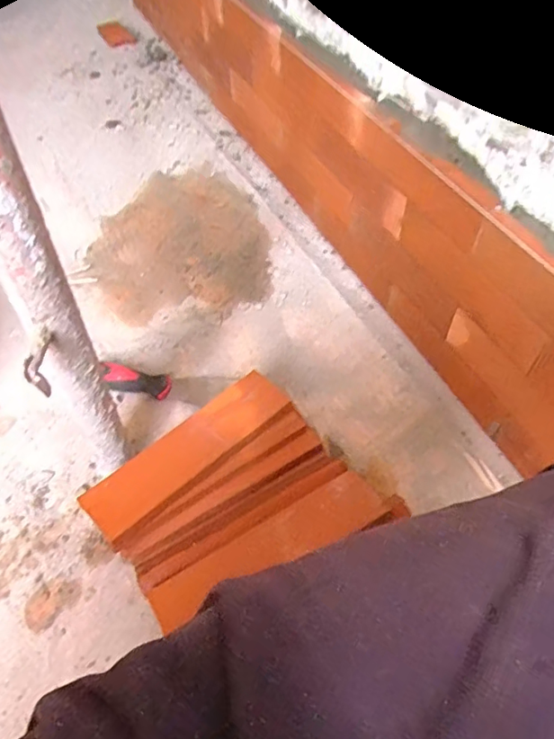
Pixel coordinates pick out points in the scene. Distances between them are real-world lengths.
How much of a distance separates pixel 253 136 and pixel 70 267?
18.24 inches

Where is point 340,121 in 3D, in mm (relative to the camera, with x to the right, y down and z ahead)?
(81, -318, 676)

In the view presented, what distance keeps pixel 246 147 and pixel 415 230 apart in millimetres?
561

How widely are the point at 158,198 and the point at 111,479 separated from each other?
0.586 meters

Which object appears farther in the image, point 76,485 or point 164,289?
point 164,289

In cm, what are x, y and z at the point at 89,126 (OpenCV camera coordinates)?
(-39.6, -51.4, 111.2)

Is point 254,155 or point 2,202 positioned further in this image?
point 254,155

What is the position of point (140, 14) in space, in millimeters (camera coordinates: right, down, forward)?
(-374, -974, 1444)

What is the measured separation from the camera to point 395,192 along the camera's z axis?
0.625m

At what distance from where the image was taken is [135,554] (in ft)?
1.676

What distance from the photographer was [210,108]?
114.3cm

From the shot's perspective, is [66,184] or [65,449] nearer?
[65,449]

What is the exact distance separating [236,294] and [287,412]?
259 millimetres

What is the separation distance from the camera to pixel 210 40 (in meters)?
1.034

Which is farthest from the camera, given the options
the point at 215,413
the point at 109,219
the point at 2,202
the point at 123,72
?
the point at 123,72

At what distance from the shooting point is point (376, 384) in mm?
653

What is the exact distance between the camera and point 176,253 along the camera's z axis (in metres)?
0.834

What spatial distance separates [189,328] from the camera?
72.8 centimetres

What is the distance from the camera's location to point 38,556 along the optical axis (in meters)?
0.553

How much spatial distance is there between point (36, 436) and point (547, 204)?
1.973 feet

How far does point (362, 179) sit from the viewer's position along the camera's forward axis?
684 millimetres

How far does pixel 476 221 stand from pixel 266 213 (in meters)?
0.452

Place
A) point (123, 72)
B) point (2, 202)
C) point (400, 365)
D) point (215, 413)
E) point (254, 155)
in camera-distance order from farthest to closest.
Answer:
1. point (123, 72)
2. point (254, 155)
3. point (400, 365)
4. point (215, 413)
5. point (2, 202)
